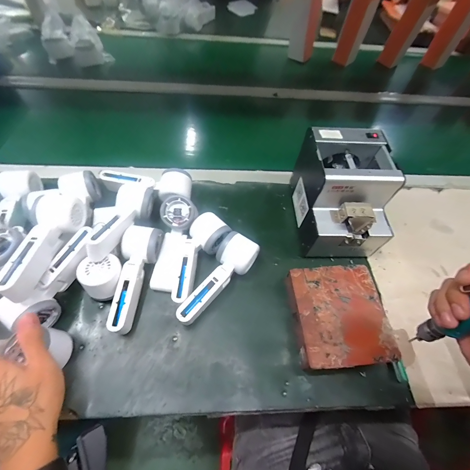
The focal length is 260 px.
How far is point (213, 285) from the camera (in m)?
0.386
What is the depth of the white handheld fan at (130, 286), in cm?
40.3
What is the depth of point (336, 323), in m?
0.373
